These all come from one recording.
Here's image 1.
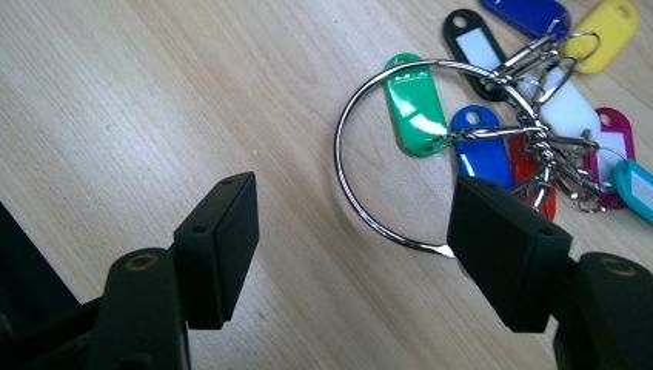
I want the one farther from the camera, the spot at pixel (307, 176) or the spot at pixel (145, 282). The spot at pixel (307, 176)
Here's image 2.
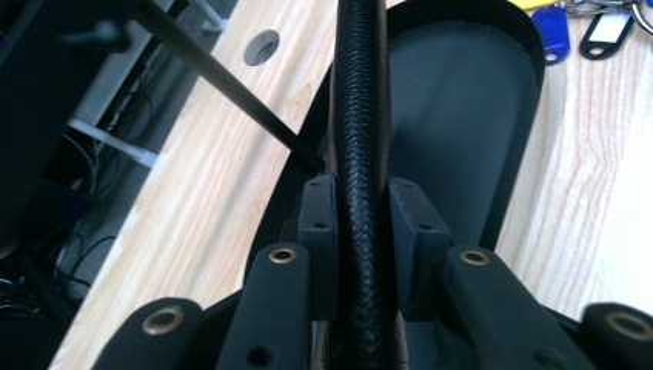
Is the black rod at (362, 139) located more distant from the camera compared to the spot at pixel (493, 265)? Yes
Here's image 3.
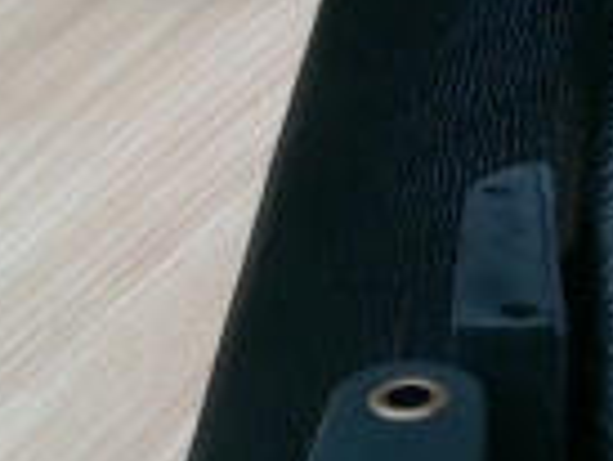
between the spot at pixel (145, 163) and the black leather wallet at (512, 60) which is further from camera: The spot at pixel (145, 163)
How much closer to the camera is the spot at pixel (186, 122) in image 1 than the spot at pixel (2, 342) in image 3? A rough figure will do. 70 mm
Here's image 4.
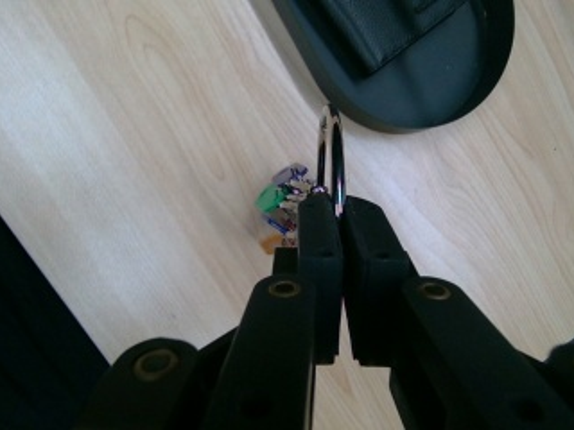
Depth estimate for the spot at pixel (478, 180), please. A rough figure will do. 312 mm
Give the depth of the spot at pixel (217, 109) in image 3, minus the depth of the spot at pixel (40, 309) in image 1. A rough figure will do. 100 mm
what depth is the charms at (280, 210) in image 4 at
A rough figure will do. 279 mm
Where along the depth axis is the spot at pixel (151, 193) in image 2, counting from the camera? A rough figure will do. 373 mm
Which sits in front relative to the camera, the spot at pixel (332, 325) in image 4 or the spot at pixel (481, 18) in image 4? The spot at pixel (332, 325) in image 4
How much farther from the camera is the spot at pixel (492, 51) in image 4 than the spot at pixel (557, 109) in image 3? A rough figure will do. 161 mm
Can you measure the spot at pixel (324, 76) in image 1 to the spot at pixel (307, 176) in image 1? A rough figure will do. 46 mm
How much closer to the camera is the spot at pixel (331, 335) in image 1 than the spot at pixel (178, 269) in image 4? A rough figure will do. 138 mm
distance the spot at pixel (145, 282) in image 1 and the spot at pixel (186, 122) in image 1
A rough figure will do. 101 mm
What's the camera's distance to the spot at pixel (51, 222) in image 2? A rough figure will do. 1278 mm
